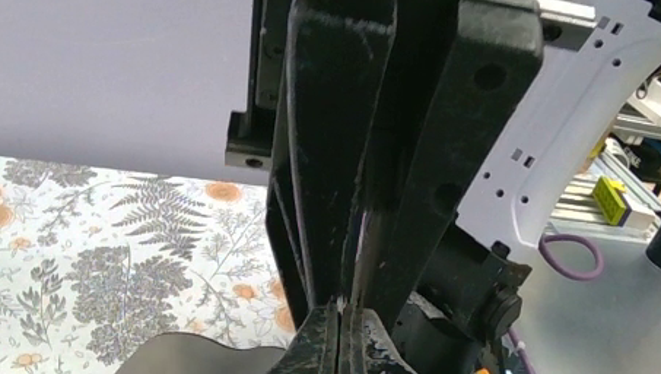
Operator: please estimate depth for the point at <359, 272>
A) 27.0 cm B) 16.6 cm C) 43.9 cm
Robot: B) 16.6 cm
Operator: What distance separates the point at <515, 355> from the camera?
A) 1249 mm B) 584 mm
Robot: B) 584 mm
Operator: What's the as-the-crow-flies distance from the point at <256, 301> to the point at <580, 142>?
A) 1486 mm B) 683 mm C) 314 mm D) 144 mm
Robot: C) 314 mm
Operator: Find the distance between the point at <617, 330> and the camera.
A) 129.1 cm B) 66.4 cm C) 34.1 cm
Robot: B) 66.4 cm
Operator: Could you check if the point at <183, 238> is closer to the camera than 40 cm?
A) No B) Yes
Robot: A) No
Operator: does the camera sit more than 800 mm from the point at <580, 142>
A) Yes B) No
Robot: B) No
